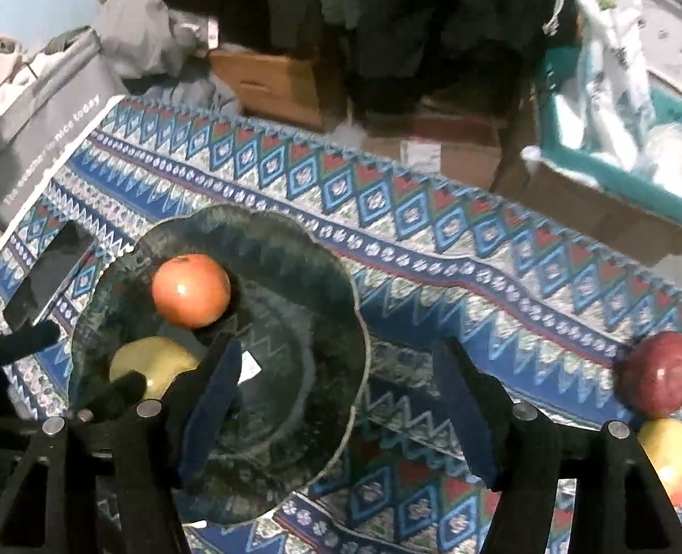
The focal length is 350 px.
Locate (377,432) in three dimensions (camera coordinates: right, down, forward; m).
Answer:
(0.023, 0.099, 0.207)

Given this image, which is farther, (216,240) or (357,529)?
(216,240)

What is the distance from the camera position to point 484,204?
27.1 cm

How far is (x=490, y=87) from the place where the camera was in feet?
1.838

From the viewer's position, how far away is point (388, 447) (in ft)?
0.656

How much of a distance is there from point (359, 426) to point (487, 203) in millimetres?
202

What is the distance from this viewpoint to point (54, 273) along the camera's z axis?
1.001ft

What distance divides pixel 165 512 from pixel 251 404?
21.0 cm

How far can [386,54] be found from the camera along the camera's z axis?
0.422 metres

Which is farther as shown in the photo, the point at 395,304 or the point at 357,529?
the point at 395,304

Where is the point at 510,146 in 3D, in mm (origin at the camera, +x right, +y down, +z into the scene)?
(304, -227, 541)

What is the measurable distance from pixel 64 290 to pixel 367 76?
1.634 feet

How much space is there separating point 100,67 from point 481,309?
2.022ft

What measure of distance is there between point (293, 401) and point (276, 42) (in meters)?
0.566

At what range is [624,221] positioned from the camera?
376 mm

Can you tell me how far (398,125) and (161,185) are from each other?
493mm

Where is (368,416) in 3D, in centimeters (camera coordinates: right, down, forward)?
(1.8, 9.2, 21.8)

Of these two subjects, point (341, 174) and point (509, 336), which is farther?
point (341, 174)

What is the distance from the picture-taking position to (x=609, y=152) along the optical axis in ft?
1.181

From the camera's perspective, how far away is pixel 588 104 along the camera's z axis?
1.164 feet

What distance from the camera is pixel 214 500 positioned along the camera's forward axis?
20.9 centimetres

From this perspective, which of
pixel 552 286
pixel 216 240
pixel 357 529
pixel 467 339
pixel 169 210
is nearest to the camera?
pixel 357 529

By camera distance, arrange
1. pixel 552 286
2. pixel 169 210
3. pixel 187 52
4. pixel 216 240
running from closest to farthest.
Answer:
pixel 552 286 < pixel 216 240 < pixel 169 210 < pixel 187 52
